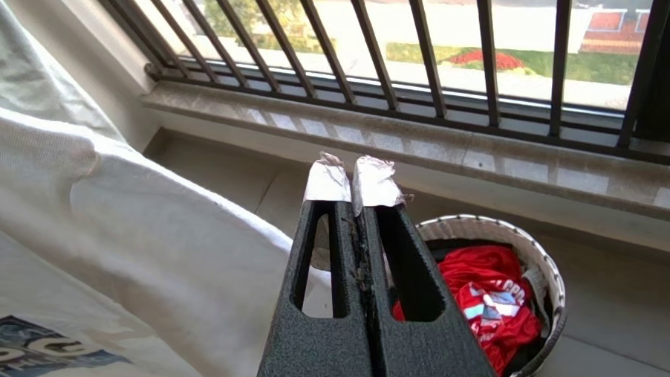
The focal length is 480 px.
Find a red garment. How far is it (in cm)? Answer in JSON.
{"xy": [492, 293], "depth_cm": 90.2}
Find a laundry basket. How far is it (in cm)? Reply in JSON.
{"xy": [466, 227], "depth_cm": 101.2}
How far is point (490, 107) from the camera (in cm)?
105.1
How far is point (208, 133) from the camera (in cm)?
172.6
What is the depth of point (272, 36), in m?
1.361
